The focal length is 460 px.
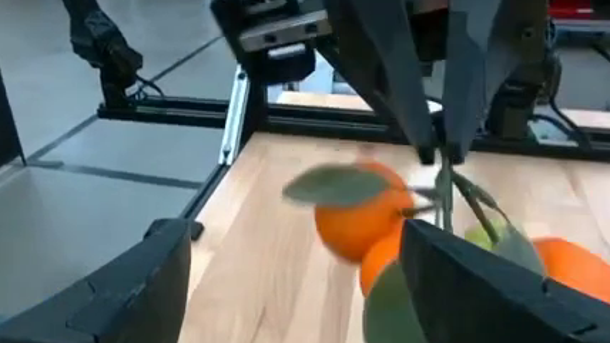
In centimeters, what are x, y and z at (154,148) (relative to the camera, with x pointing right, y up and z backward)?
(-82.2, 12.4, -242.5)

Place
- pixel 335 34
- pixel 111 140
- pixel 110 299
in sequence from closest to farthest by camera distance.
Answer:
pixel 110 299, pixel 335 34, pixel 111 140

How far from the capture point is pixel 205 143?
249.4 cm

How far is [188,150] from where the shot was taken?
242.7 centimetres

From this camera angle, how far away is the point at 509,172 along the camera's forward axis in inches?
24.06

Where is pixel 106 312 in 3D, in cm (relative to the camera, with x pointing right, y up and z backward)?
(-2.7, -1.9, -6.1)

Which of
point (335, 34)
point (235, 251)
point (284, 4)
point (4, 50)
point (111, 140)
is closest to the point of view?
point (335, 34)

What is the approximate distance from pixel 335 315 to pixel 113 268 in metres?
0.342

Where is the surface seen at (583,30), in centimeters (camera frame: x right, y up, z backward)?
(217.8, 111.8, -385.9)

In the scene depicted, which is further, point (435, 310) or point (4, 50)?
point (4, 50)

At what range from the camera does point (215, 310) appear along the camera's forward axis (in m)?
0.394

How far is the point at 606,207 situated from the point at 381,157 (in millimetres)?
253

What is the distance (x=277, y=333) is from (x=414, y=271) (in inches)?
11.77

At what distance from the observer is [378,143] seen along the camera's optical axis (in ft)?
2.225

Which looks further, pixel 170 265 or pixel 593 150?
pixel 593 150

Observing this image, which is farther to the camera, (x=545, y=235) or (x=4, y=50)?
(x=4, y=50)

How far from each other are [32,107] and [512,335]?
3.447 m

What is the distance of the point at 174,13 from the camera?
4.908 m

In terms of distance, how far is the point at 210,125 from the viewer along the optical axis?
73.1 centimetres

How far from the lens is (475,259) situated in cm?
8.6

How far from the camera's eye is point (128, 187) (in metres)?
2.092

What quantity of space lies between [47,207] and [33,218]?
0.091 metres

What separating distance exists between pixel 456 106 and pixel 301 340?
0.920 ft
